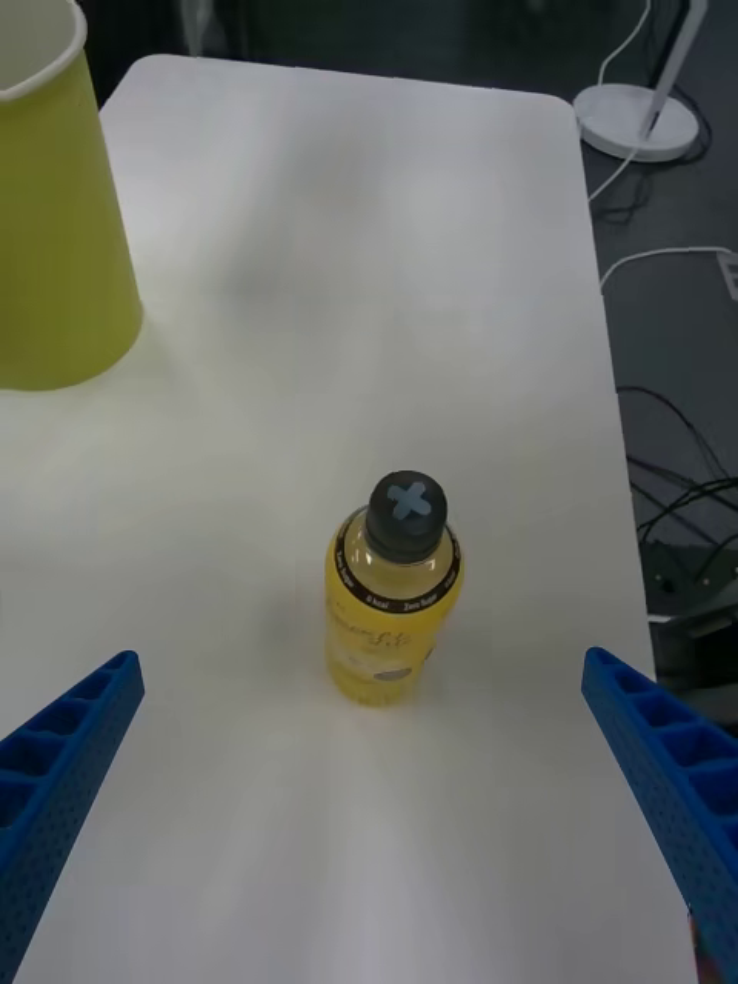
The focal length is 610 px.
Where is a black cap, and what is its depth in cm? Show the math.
Location: (403, 517)
Opposite edges: (395, 562), (417, 472)
Size in pixels = sqrt((417 - 395)^2 + (562 - 472)^2) = 93 px
True size: about 3.6 cm
Depth = focal length * true size / size in pixels = 610 * 3.6 / 93 = 23.6 cm
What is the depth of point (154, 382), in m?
0.52
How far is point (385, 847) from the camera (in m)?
0.34
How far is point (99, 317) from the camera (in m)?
0.48
